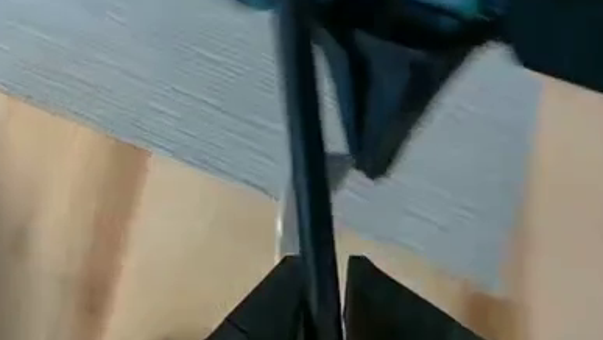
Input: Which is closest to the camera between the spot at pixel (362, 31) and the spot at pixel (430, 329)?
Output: spot at pixel (430, 329)
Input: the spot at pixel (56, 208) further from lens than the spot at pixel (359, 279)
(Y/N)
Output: Y
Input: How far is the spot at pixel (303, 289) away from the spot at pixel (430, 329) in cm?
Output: 2.6
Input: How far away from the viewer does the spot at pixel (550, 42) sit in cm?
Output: 12.0
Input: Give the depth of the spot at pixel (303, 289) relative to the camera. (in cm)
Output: 9.0
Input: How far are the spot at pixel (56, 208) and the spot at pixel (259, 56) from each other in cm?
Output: 15.2
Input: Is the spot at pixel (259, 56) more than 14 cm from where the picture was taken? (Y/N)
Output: Y
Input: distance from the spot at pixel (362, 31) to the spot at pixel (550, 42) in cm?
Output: 6.3
